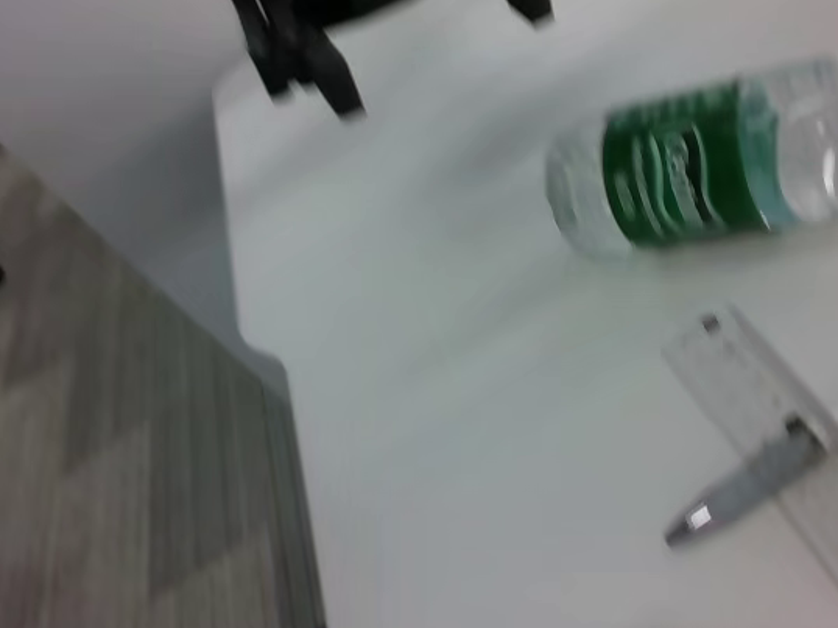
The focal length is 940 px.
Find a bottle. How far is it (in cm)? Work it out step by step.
Pixel: (815, 141)
Endpoints: (742, 77), (771, 230)
Size in the image = √((771 − 742)² + (230 − 77)²) = 156 px
Real size ≈ 5.7 cm
Depth = focal length × real size / size in the image = 940 × 5.7 / 156 = 34.3 cm
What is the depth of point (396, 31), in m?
0.701
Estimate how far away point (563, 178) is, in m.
0.376
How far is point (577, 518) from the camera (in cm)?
32.5
